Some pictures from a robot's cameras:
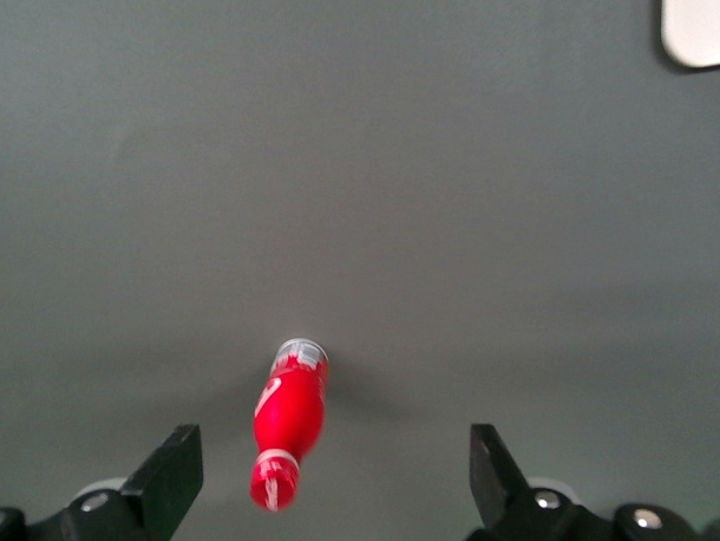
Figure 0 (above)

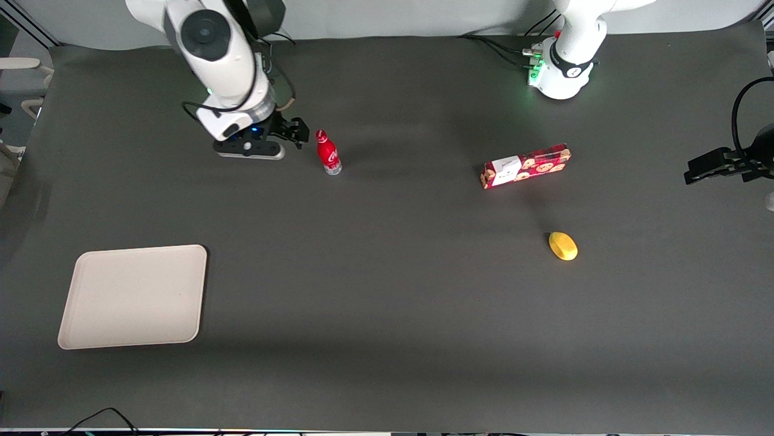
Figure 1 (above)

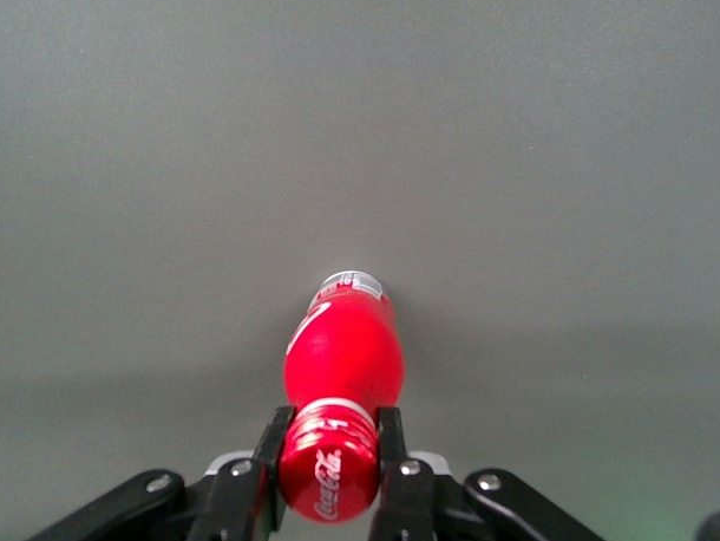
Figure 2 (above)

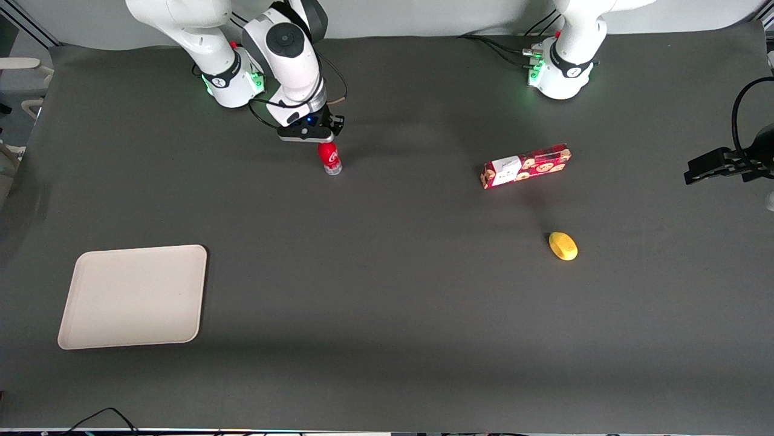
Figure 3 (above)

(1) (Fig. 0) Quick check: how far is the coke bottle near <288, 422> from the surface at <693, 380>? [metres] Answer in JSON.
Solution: {"result_m": 0.437}
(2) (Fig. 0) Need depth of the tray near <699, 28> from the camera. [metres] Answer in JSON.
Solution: {"result_m": 0.393}
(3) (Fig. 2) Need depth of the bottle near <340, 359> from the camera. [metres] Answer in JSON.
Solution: {"result_m": 0.161}
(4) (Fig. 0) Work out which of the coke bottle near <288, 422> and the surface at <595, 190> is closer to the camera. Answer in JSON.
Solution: {"result": "coke bottle near <288, 422>"}
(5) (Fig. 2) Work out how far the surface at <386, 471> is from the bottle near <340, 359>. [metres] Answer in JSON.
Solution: {"result_m": 0.056}
